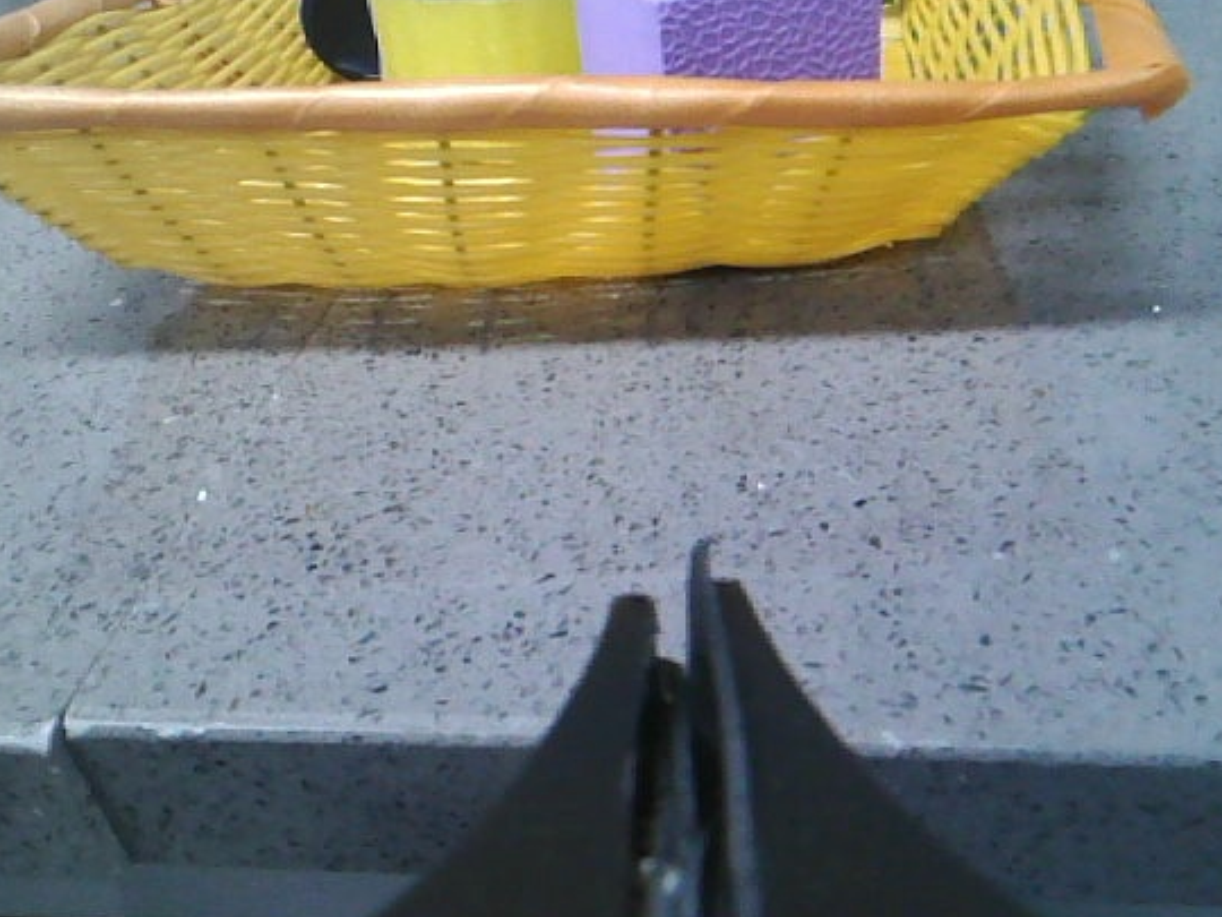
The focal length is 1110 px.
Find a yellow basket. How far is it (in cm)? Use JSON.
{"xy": [512, 195], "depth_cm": 26.2}
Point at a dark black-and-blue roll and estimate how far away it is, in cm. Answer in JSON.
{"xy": [338, 21], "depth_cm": 40.5}
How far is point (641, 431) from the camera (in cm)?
24.2
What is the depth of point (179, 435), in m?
0.25
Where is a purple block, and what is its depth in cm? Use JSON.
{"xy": [734, 10], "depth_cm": 26.0}
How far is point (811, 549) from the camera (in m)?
0.21
